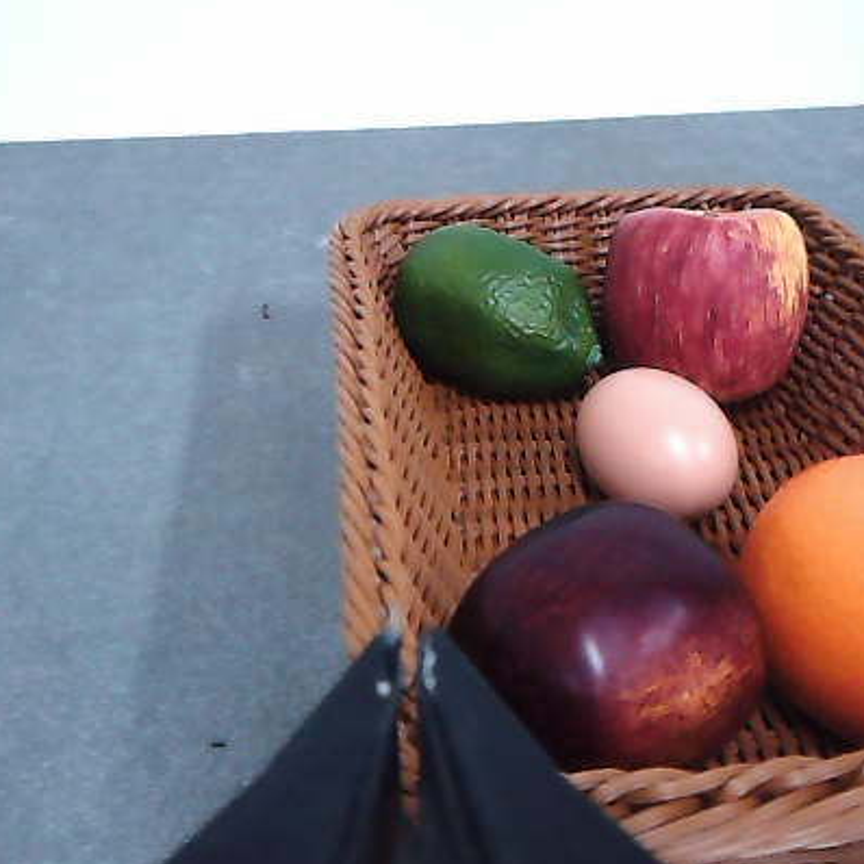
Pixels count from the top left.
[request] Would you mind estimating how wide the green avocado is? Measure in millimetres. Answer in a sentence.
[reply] The real width of the green avocado is roughly 58 mm.
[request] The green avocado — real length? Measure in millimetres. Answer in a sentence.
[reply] Tip to tip, the green avocado measures about 82 mm.
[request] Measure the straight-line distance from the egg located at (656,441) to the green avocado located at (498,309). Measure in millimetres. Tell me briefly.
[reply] Straight-line distance, the egg to the green avocado: 84 mm.
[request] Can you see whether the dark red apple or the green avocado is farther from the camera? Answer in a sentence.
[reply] Of the dark red apple and the green avocado, the more remote from the camera is the green avocado.
